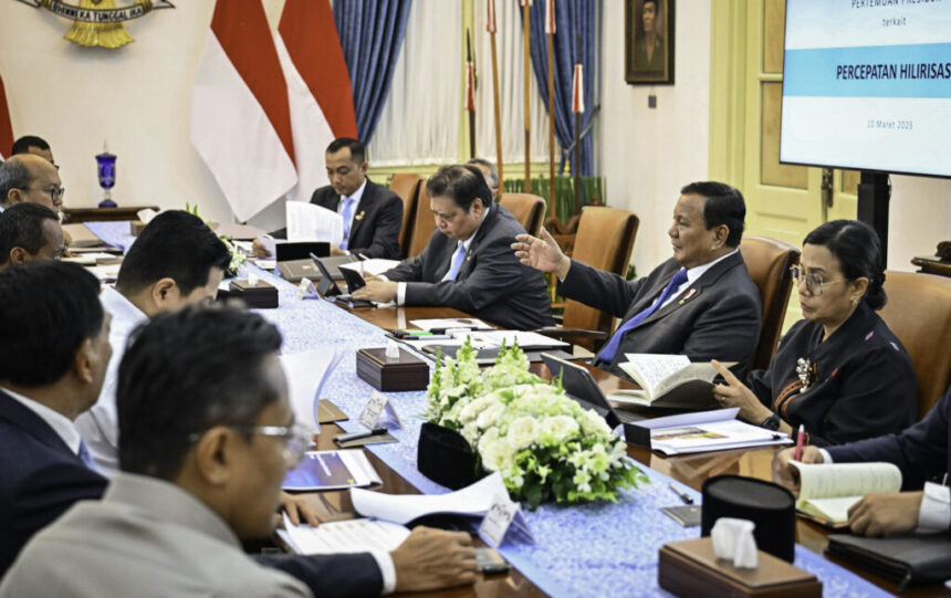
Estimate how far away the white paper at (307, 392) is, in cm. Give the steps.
Endpoints: (336, 349), (312, 433)
Actual size ≈ 18.9 cm
Size in pixels = √((336 − 312)² + (433 − 349)²) = 87 px
Focal length ≈ 1110 px
Distance from the camera = focal length × actual size / size in pixels = 1110 × 18.9 / 87 = 241.1 cm
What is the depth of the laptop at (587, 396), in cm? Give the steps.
Endpoints: (545, 354), (616, 428)
Actual size ≈ 22.5 cm
Size in pixels = √((616 − 545)² + (428 − 354)²) = 103 px
Distance from the camera = focal length × actual size / size in pixels = 1110 × 22.5 / 103 = 242.5 cm
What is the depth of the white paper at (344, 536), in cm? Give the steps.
Endpoints: (278, 534), (409, 534)
Actual size ≈ 22.2 cm
Size in pixels = 409 − 278 = 131 px
Distance from the camera = focal length × actual size / size in pixels = 1110 × 22.2 / 131 = 188.1 cm
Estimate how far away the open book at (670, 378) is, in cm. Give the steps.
Endpoints: (609, 395), (713, 402)
Actual size ≈ 24.8 cm
Size in pixels = √((713 − 609)² + (402 − 395)²) = 104 px
Distance from the camera = focal length × actual size / size in pixels = 1110 × 24.8 / 104 = 264.7 cm
